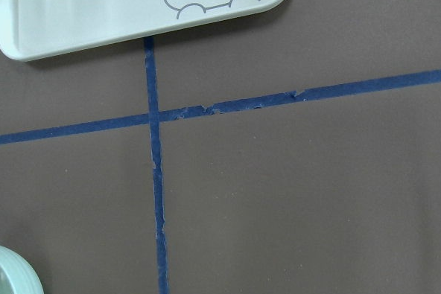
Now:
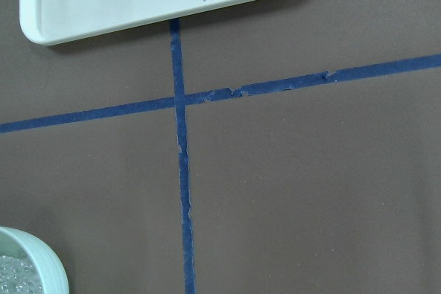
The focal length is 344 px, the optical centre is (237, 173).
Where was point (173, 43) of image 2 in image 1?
[147, 61]
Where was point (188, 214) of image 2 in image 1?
[162, 230]
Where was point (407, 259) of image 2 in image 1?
[372, 275]
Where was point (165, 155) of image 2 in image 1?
[140, 171]
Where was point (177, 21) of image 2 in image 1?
[151, 39]
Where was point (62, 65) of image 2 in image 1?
[39, 81]
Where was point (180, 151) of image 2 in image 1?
[154, 167]
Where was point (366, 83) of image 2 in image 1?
[333, 102]
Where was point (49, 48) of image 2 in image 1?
[26, 64]
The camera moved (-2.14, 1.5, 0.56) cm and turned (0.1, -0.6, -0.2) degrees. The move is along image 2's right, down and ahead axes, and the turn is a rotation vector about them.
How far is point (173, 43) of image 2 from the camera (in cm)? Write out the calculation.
Match in image 1: (147, 61)
Lens distortion: small
Without the rotation = (147, 61) rotated by (-0.1, 0.6, 0.2) degrees = (151, 62)
Parallax in x = 151 − 173 = -22 px
Pixels from centre = 151 − 237 = -86 px
Depth = (focal length × move right − pixels from centre × move ahead) ÷ parallax = (344 × (-2.14) − (-86) × 0.56) ÷ (-22) = (-736.16 − (-48.16)) ÷ (-22) = -688 ÷ (-22) = 31.3 cm
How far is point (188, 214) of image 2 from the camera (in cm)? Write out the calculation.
Match in image 1: (162, 230)
Lens distortion: small
Without the rotation = (162, 230) rotated by (-0.1, 0.6, 0.2) degrees = (166, 230)
Parallax in x = 166 − 188 = -22 px
Pixels from centre = 166 − 237 = -71 px
Depth = (focal length × move right − pixels from centre × move ahead) ÷ parallax = (344 × (-2.14) − (-71) × 0.56) ÷ (-22) = (-736.16 − (-39.76)) ÷ (-22) = -696.4 ÷ (-22) = 31.7 cm
